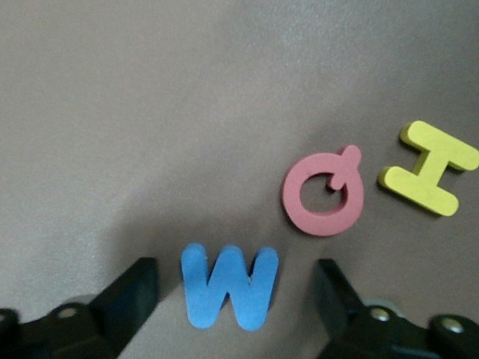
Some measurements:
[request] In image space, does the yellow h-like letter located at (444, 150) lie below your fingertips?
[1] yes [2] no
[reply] 2
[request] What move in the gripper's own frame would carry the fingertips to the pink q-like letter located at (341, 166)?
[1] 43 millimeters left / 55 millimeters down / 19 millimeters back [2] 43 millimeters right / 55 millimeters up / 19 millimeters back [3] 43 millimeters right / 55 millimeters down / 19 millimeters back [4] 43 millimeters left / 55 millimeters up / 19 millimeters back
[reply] 2
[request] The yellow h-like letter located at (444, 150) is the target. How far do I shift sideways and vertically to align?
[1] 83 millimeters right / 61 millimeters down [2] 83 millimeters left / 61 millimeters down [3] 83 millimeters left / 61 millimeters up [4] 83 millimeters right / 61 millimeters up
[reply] 4
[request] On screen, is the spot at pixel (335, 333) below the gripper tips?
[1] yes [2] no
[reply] 1
